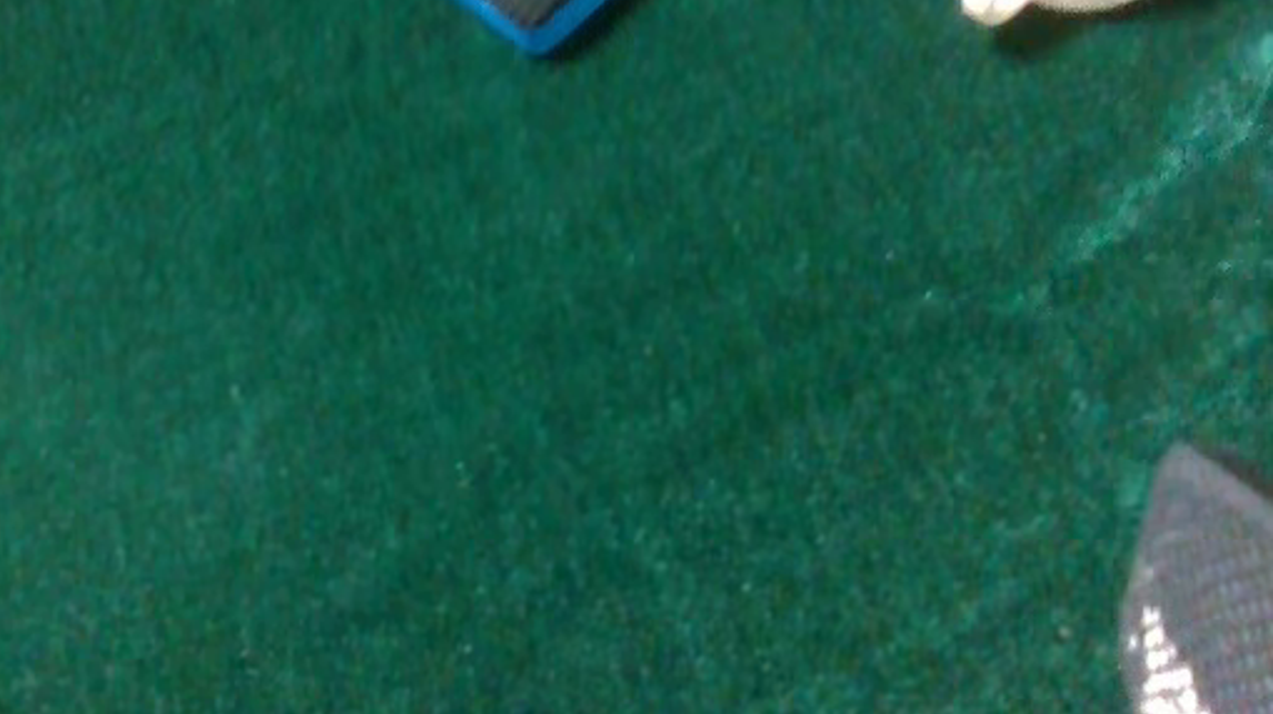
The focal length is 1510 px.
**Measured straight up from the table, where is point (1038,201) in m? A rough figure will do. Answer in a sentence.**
It's 0.00 m up.

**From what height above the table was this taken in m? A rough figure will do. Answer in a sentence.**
It's 0.36 m up.

